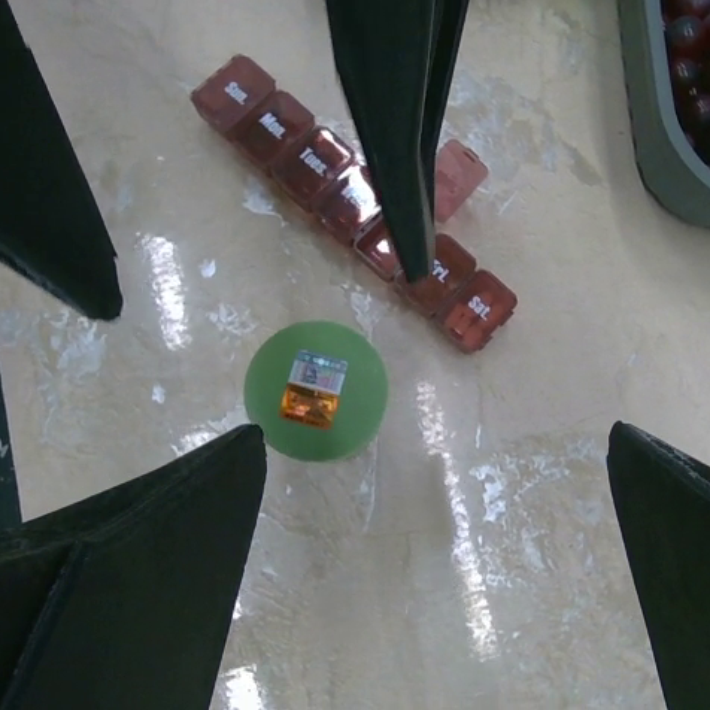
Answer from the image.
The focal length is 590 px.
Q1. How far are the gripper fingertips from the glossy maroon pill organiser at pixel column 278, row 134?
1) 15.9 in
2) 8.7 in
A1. 2

